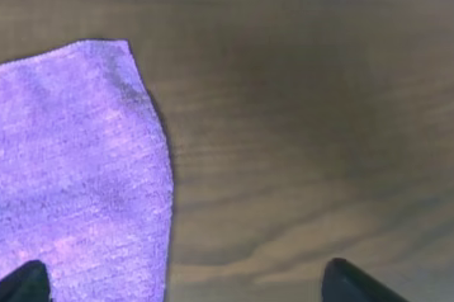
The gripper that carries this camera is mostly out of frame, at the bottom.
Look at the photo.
- Left or right of the claw is the purple cloth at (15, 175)?
- left
- fingertips to the purple cloth, forward component along the gripper's pointing direction only in centimetres?
- approximately 14.8 centimeters
